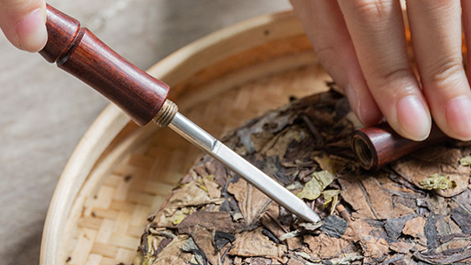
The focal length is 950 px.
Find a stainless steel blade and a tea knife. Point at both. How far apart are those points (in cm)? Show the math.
Stainless steel blade: pixel (243, 168), depth ≈ 31.5 cm
Tea knife: pixel (110, 74), depth ≈ 30.2 cm
Difference in the image plane ≈ 5.3 cm
Depth difference = 31.5 - 30.2 = 1.3 cm
Distance = √(difference in the image plane² + depth difference²) = √(5.3² + 1.3²) = 5.5 cm
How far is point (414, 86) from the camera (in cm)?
32.7
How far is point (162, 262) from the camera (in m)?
0.32
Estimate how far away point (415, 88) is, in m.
0.33
